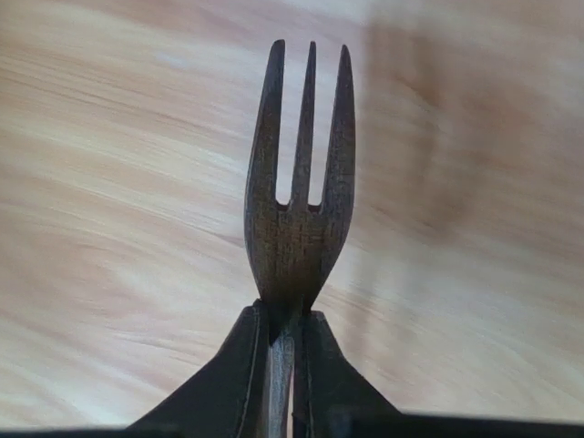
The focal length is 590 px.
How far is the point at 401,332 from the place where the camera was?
18.6 centimetres

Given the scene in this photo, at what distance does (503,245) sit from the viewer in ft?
0.539

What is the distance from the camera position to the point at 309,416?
81mm

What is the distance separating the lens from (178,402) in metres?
0.086

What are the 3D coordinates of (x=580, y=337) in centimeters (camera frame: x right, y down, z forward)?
(8.2, 3.4, 16.5)

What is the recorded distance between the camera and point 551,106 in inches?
5.82

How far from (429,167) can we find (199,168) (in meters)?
0.073

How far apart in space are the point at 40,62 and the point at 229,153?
0.075 metres

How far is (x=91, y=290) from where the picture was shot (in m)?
0.231

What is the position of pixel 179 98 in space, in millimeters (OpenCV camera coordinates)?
(-35, -37, 186)

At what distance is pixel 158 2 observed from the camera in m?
0.177

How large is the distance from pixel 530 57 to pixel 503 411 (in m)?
0.106

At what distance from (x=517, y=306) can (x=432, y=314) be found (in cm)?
2.5

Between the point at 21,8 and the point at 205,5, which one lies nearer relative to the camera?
the point at 205,5

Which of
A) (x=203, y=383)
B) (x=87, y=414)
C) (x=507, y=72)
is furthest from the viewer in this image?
(x=87, y=414)

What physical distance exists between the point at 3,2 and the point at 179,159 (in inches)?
3.13

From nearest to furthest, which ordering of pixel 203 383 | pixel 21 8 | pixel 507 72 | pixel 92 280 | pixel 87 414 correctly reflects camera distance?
1. pixel 203 383
2. pixel 507 72
3. pixel 21 8
4. pixel 92 280
5. pixel 87 414

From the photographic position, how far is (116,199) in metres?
0.209

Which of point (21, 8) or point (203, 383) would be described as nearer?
point (203, 383)

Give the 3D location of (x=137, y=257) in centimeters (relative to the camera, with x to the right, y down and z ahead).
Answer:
(-5.7, 1.4, 21.5)

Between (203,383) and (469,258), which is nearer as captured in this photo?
(203,383)

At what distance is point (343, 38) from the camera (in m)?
0.161

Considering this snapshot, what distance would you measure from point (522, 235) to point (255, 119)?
8.3cm
